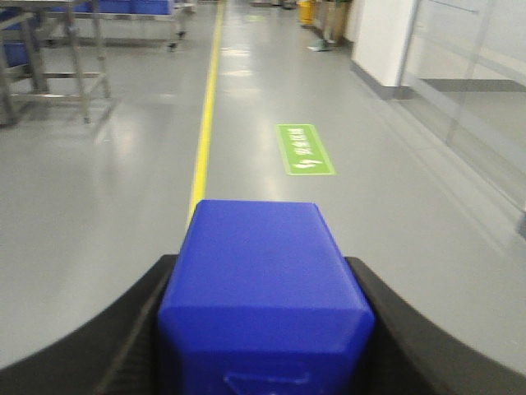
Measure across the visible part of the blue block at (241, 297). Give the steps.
True span ≈ 4.6 cm
Endpoints: (163, 297), (364, 297)
Span in the image = 364 − 163 = 201 px
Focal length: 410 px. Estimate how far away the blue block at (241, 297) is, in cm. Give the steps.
Depth = focal length × true span / span in the image = 410 × 4.6 / 201 = 9.4 cm
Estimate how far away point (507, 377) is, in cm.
6.9
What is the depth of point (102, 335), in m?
0.077
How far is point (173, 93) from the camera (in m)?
3.424
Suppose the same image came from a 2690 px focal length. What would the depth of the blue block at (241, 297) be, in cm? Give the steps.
Depth = focal length × true span / span in the image = 2690 × 4.6 / 201 = 61.6 cm
